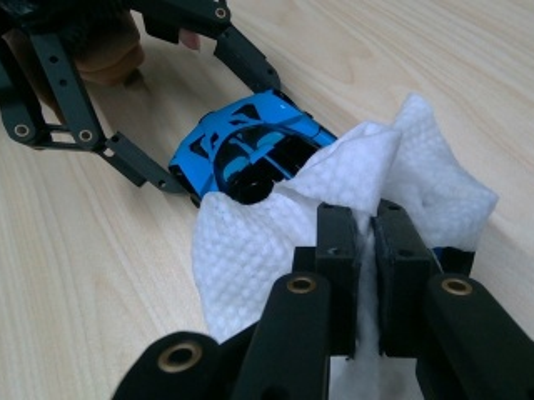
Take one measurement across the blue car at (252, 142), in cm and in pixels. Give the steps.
Physical size ≈ 6.3 cm
Edges: (191, 196), (294, 106)
Apparent size = √((294 − 191)² + (196 − 106)²) = 137 px
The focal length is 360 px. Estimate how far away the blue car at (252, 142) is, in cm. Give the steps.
Distance = focal length × physical size / apparent size = 360 × 6.3 / 137 = 16.6 cm
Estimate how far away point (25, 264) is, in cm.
18.4
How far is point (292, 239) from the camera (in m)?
0.099
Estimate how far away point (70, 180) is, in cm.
20.8
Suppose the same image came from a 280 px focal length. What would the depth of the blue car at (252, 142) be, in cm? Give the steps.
Distance = focal length × physical size / apparent size = 280 × 6.3 / 137 = 12.9 cm
